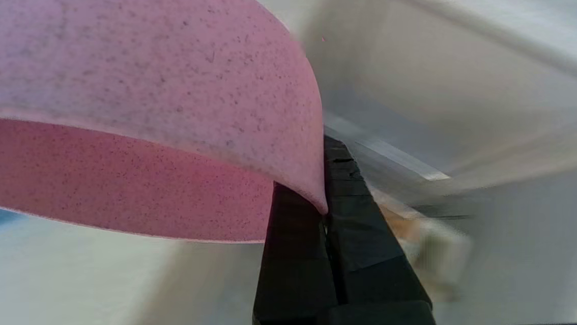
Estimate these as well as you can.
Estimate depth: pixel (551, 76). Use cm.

About 36.2 centimeters from the camera.

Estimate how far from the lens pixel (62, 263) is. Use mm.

255 millimeters or so.

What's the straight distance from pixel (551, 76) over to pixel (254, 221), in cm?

About 38.5 centimeters.

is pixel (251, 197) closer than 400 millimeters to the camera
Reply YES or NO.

YES

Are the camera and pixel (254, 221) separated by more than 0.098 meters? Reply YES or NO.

YES

